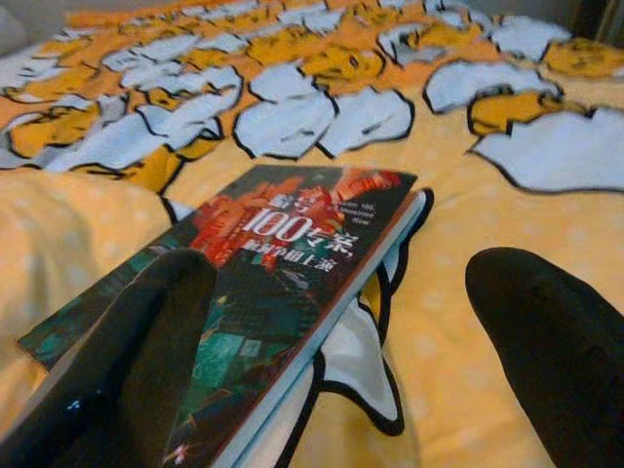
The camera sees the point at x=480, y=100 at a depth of 36.6 cm.
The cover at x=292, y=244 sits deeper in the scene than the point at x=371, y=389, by 6.5 cm.
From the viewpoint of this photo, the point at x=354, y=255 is 20.3 cm away.
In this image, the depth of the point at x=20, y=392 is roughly 17.5 cm.
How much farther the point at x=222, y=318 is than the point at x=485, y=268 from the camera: 8.9 cm.
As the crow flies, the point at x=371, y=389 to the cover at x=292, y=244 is 9.2 cm.
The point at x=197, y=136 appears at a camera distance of 39.1 cm.
